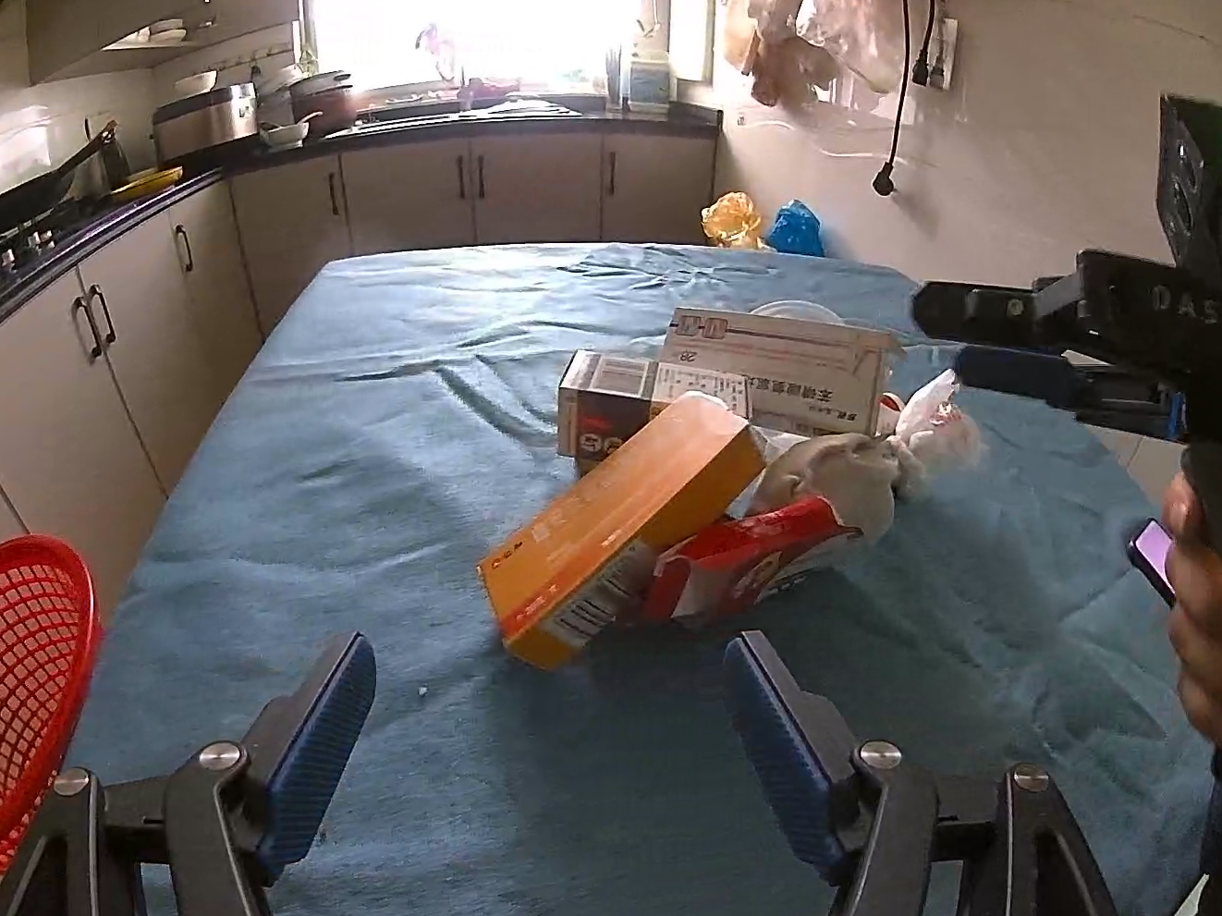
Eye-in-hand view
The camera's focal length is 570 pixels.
the orange box longest visible dimension	10.1 cm
sensor-to-orange box distance	17.5 cm
the blue cloth @ 552,873 distance from the orange box @ 582,564	9.7 cm
